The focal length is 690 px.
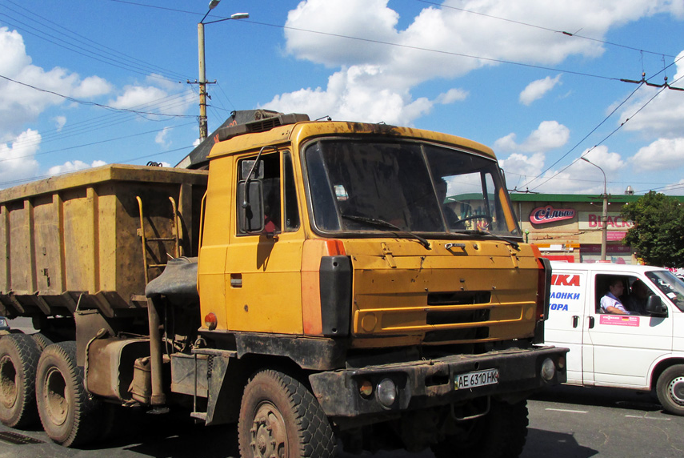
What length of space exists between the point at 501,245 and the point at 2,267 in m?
6.24

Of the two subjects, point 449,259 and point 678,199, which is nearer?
point 449,259

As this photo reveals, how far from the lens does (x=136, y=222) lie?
6511 mm

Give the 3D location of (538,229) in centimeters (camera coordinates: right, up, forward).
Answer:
(1431, -3, 5075)

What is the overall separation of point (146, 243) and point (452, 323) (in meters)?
3.11

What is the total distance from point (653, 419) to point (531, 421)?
1.47 metres

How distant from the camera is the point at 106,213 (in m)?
6.50

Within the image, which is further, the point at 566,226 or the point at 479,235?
the point at 566,226

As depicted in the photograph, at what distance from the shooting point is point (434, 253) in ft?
16.0

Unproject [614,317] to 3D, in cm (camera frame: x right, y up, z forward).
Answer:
(347, -112, 884)

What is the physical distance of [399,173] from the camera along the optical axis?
5.22 m

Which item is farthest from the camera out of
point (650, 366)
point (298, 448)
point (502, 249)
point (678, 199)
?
point (678, 199)

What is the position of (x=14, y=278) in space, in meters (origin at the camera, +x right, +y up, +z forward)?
(-3.94, -0.59, 8.21)

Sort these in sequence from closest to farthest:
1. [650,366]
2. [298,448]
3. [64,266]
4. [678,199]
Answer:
1. [298,448]
2. [64,266]
3. [650,366]
4. [678,199]

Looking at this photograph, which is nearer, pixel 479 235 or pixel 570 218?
pixel 479 235

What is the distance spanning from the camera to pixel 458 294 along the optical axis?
5068 mm

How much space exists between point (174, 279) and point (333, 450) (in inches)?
90.1

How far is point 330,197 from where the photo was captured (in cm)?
479

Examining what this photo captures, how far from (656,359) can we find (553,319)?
135cm

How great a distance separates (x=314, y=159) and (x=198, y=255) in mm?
1915

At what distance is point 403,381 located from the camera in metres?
4.51

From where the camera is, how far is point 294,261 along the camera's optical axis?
4.73 m

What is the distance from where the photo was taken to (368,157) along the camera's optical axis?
510cm
